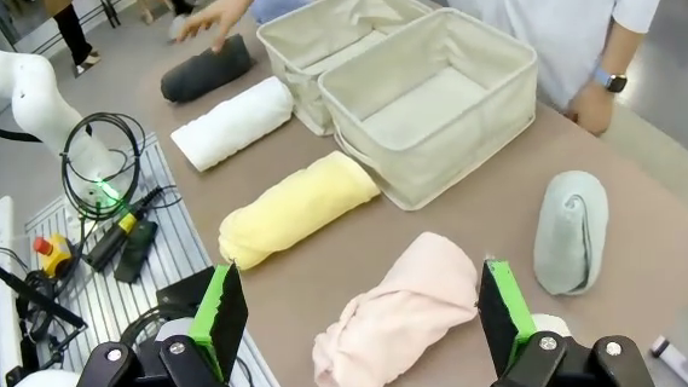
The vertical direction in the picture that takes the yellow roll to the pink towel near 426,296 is down.
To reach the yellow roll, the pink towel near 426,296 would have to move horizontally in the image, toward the left.
